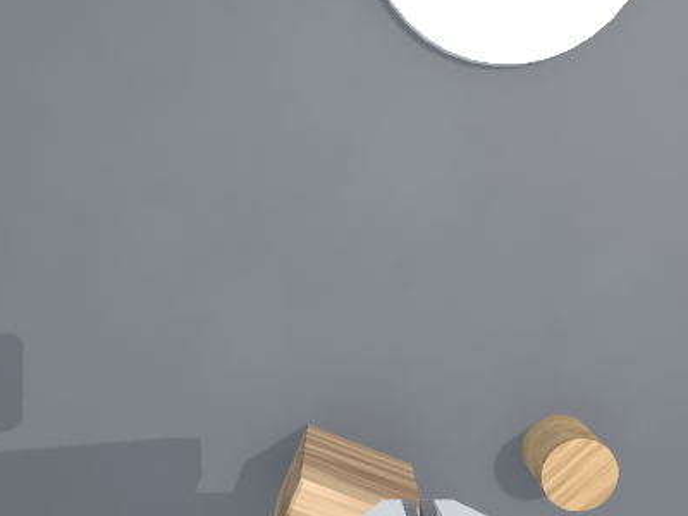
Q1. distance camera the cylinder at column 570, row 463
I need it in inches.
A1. 8 inches.

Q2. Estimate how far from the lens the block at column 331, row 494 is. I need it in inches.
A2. 7 inches.

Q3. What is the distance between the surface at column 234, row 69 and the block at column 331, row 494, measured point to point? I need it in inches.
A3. 5 inches.

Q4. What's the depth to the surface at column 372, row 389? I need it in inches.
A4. 8 inches.

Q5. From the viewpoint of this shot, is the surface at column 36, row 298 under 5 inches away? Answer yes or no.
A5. No.

